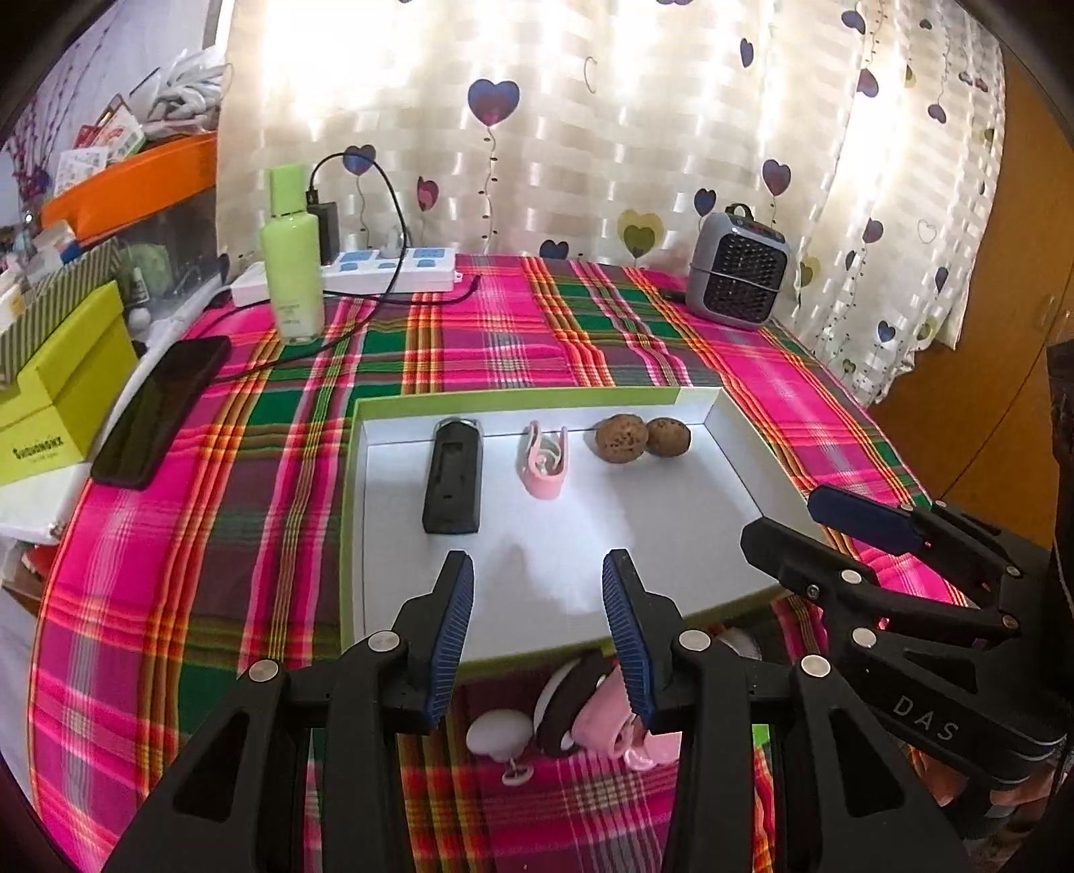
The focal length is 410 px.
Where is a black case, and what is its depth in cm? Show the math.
Position in the image: (452, 481)
Edge pixels: (427, 475), (481, 477)
Apparent span = √((481 - 427)² + (477 - 475)²) = 54 px
Real span ≈ 2.7 cm
Distance from the camera = focal length × real span / apparent span = 410 × 2.7 / 54 = 20.5 cm
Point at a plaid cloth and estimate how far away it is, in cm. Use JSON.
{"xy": [201, 538], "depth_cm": 16.9}
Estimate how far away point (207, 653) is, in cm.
13.1
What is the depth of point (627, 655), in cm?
8.4
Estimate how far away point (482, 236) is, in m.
0.496
